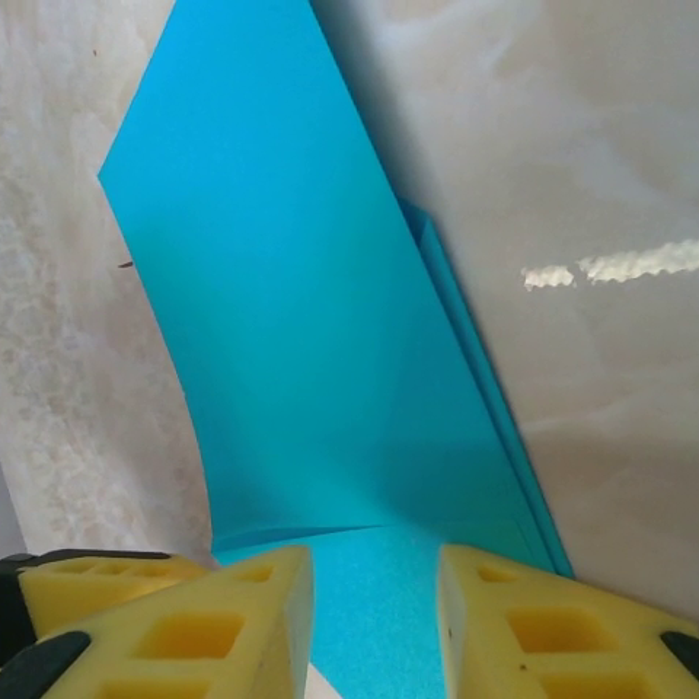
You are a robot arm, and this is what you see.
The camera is 6.4 cm above the floor.
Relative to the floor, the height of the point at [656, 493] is 0.0 cm.
